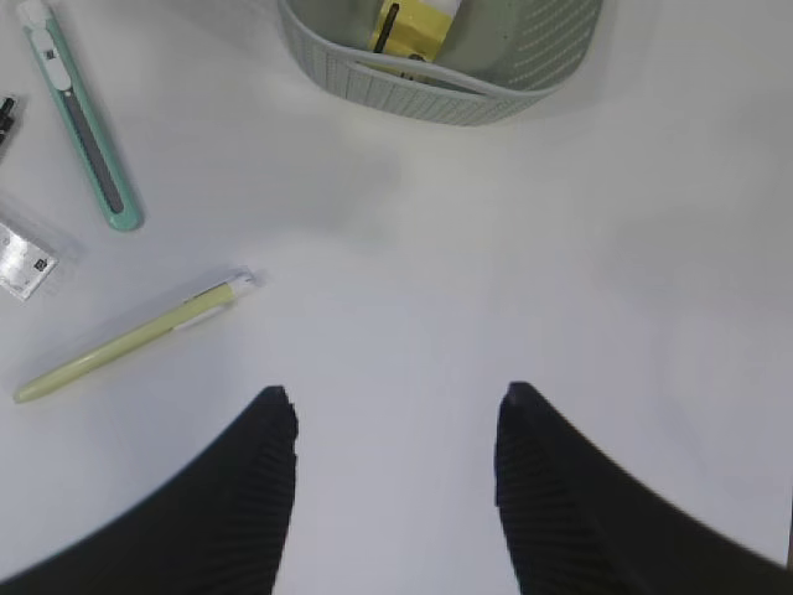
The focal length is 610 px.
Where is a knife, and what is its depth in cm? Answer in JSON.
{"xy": [81, 124], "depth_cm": 31.9}
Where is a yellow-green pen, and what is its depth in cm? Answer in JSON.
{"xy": [138, 336], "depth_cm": 31.2}
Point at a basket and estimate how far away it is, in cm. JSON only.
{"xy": [434, 93], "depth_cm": 28.2}
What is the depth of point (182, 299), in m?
0.328
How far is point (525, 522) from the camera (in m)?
0.099
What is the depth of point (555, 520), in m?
0.084
